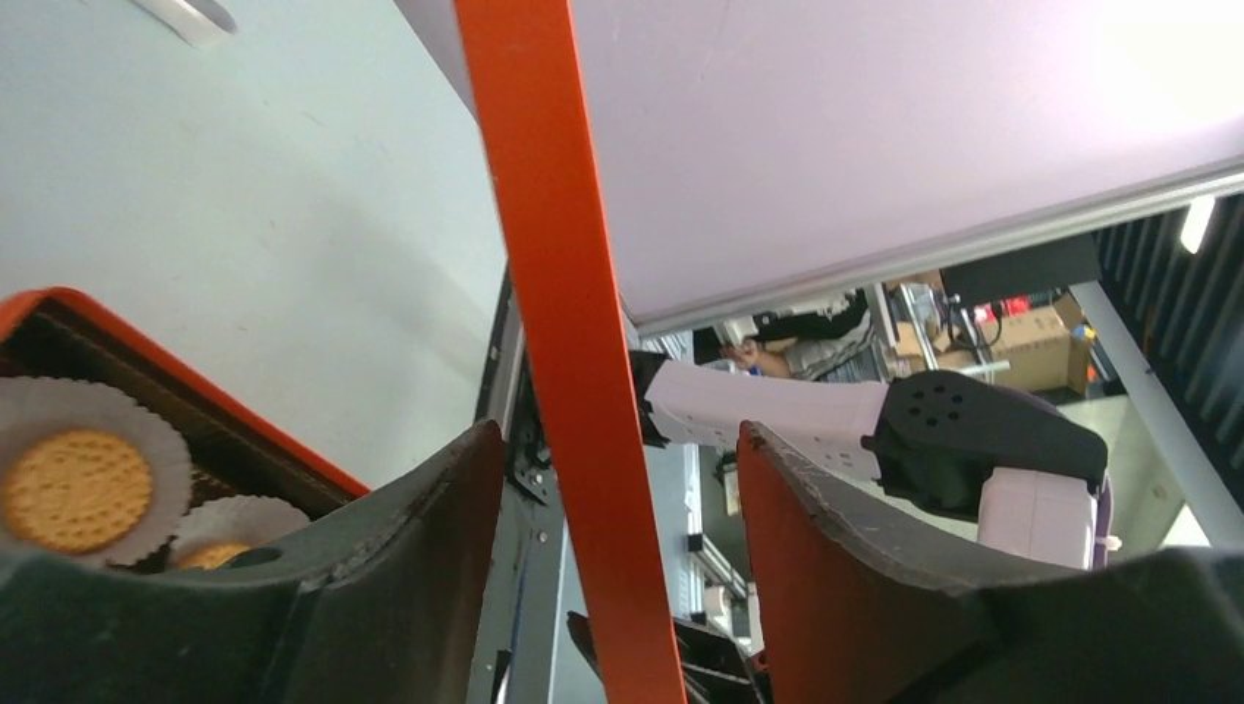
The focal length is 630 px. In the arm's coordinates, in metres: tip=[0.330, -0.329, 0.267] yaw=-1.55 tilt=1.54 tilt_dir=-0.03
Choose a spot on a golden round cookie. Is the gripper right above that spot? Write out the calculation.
Golden round cookie: at (75, 484)
Where the gripper would land: (13, 574)
Error right in the image: about -0.004 m
Error up in the image: about 0.032 m
Image right, in the arm's axes = (cos(yaw), sin(yaw)) = (cos(-1.55), sin(-1.55)) = (0.021, -1.000)
Image up, in the arm's axes = (-sin(yaw), cos(yaw)) = (1.000, 0.021)
Move = error right * image right + error up * image up = -0.004 * (0.021, -1.000) + 0.032 * (1.000, 0.021) = (0.032, 0.005) m
Goal = tip + move = (0.330, -0.329) + (0.032, 0.005) = (0.362, -0.324) m
Distance to move = sqrt(0.032^2 + 0.005^2) = 0.032 m
Lined up (within 0.02 m)? 0.032 >= 0.02, so no
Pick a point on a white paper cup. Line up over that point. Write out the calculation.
White paper cup: at (49, 407)
Where the gripper would land: (13, 574)
Error right in the image: about -0.026 m, ignoring height (the point only appears right of the landing spot because of the viewpoint)
Error up in the image: about 0.055 m
Image right, in the arm's axes = (cos(yaw), sin(yaw)) = (cos(-1.55), sin(-1.55)) = (0.021, -1.000)
Image up, in the arm's axes = (-sin(yaw), cos(yaw)) = (1.000, 0.021)
Move = error right * image right + error up * image up = -0.026 * (0.021, -1.000) + 0.055 * (1.000, 0.021) = (0.054, 0.027) m
Goal = tip + move = (0.330, -0.329) + (0.054, 0.027) = (0.384, -0.302) m
Distance to move = sqrt(0.054^2 + 0.027^2) = 0.060 m
Lined up before moving (within 0.02 m)? 0.060 >= 0.02, so no
